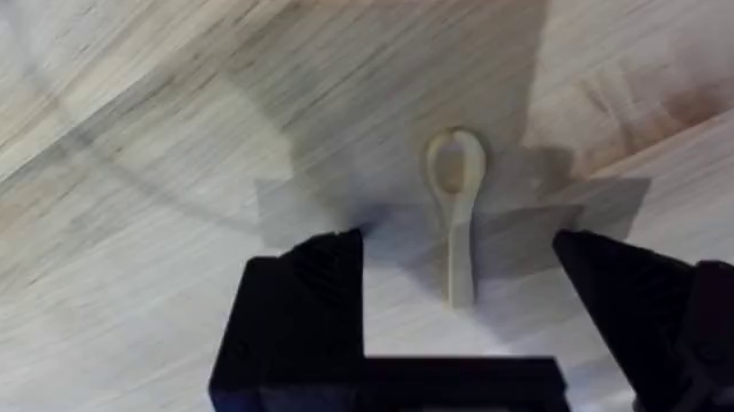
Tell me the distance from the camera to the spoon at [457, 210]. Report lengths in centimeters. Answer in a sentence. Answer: It's 20.1 centimeters away.
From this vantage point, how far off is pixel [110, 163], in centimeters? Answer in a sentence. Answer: It's 18.4 centimeters away.
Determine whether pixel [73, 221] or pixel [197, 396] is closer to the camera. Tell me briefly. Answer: Going with pixel [73, 221].
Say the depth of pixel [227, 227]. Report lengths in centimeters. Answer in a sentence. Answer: I'd say 20.4 centimeters.
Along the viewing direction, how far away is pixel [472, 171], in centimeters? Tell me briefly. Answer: Around 18.8 centimeters.
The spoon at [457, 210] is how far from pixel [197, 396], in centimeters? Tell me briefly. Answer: approx 21.4 centimeters
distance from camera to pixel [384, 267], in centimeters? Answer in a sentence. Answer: It's roughly 22.1 centimeters from the lens.
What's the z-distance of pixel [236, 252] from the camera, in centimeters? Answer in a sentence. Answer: It's roughly 21.2 centimeters from the lens.
